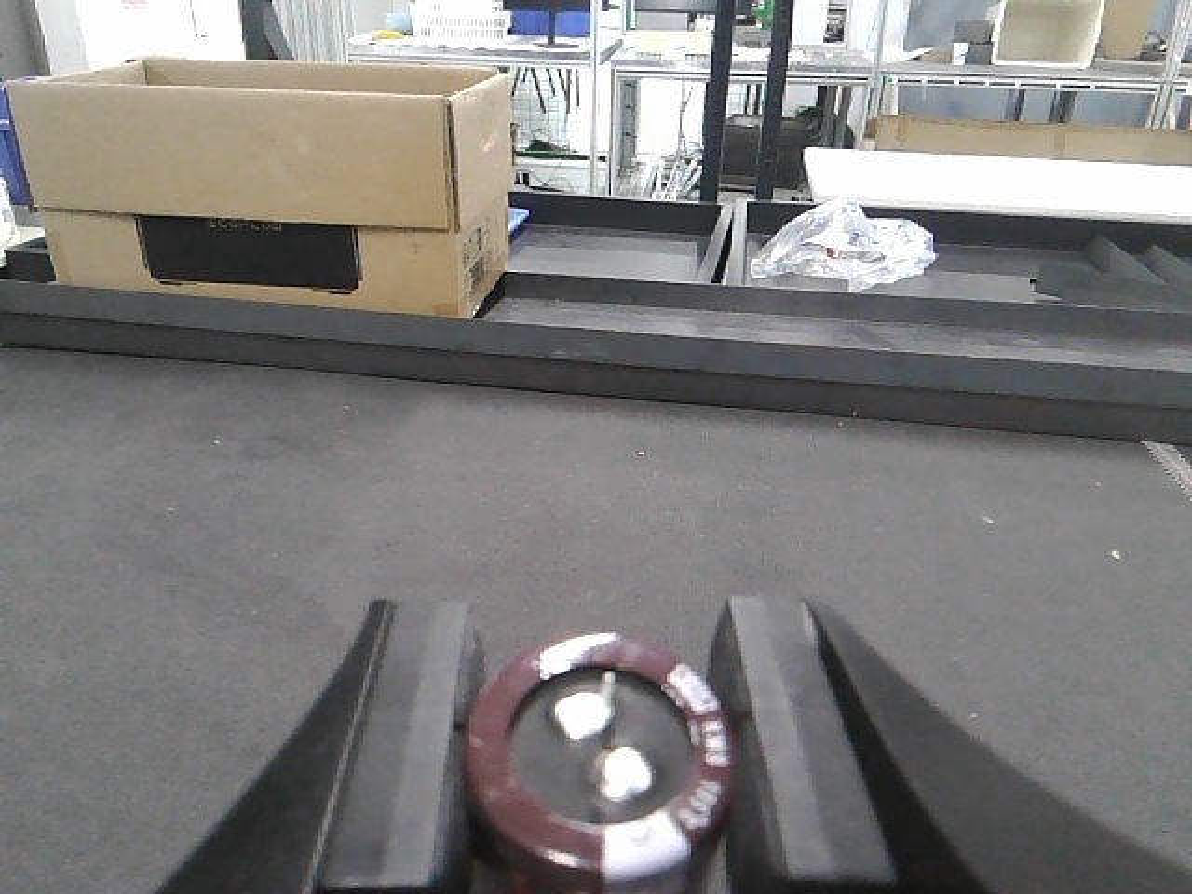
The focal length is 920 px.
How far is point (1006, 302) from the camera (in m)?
1.105
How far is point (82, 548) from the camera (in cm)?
74.0
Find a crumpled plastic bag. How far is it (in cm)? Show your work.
Location: (848, 244)
Edge pixels: (769, 239), (934, 251)
Apparent span = √((934 - 769)² + (251 - 239)²) = 165 px
Physical span ≈ 26.9 cm
Depth = focal length · physical span / apparent span = 920 · 26.9 / 165 = 150.0 cm
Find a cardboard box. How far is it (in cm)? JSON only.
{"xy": [270, 177], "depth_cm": 92.7}
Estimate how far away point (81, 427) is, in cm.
91.8
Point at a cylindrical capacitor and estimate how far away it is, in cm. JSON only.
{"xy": [600, 755], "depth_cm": 9.2}
